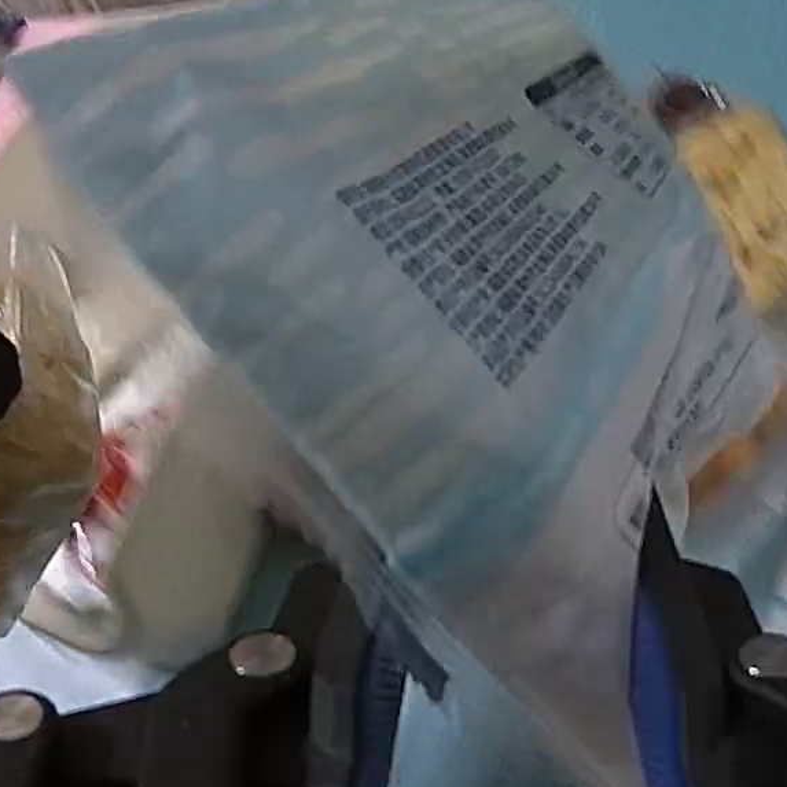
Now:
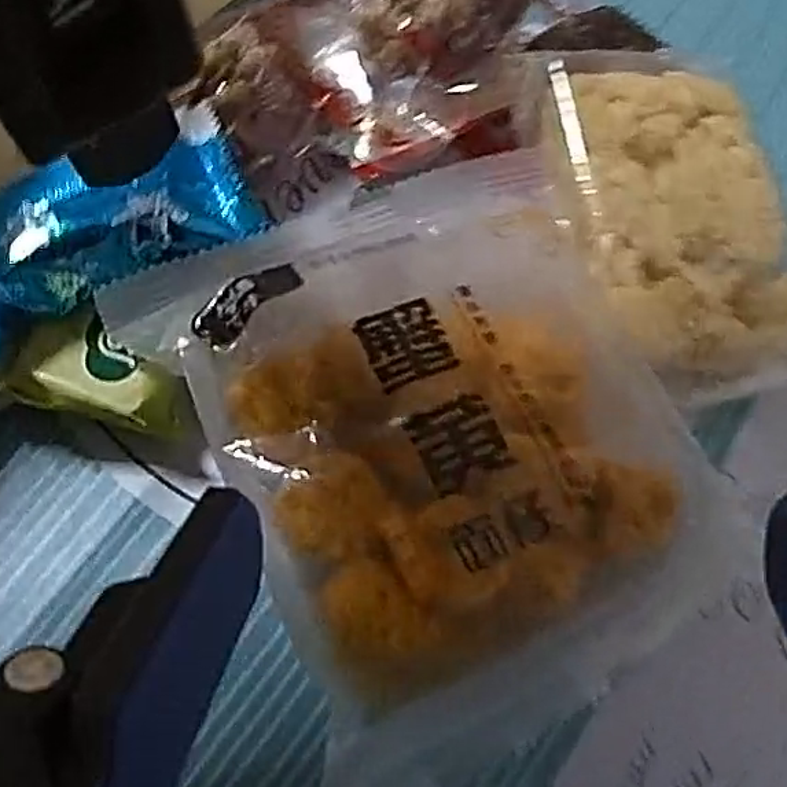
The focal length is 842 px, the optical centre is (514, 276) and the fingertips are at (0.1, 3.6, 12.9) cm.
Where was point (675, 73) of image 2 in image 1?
[720, 121]
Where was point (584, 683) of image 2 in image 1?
[774, 509]
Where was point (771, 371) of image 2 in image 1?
out of view
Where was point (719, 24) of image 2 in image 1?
[757, 45]
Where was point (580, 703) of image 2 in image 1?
[778, 524]
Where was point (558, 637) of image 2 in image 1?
[749, 484]
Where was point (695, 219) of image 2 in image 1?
[761, 210]
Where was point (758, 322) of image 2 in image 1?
out of view
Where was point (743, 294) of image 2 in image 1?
out of view
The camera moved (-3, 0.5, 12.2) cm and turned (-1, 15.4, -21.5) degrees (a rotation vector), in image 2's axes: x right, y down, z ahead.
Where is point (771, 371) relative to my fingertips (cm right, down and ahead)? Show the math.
Match in image 1: out of view, so can't triangulate
Depth ≈ 19.4 cm
Right of the camera ≈ 6.1 cm
Down from the camera ≈ 2.3 cm
From the fingertips = (right, down, depth) − fingertips = (6.1, 2.3, 19.4) − (0.1, 3.6, 12.9) = (6.0, -1.3, 6.5) cm
Between the fingers? no
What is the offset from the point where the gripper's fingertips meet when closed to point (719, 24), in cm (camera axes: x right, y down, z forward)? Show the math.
Match in image 1: (757, 45)
Lens distortion: too large to triangulate
Depth ≈ 31.0 cm
Right of the camera ≈ 7.9 cm
Down from the camera ≈ -9.8 cm
From the fingertips = (right, down, depth) − fingertips = (7.9, -9.8, 31.0) − (0.1, 3.6, 12.9) = (7.8, -13.4, 18.1) cm
Between the fingers? no
